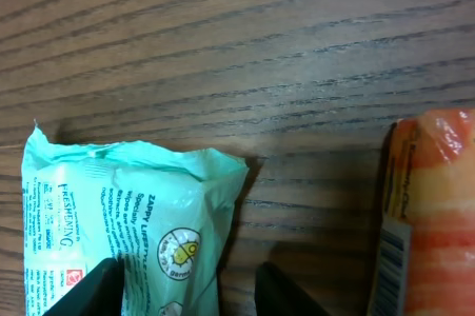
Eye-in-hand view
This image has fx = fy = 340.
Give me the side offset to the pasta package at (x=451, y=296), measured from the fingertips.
The side-to-side move that centers the gripper on the pasta package at (x=451, y=296) is 5.5 centimeters right.
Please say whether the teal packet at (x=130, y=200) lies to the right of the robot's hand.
no
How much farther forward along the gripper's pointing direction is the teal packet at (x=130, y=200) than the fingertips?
The remaining forward travel before the fingers are even with the teal packet at (x=130, y=200) is 1.0 centimeters.
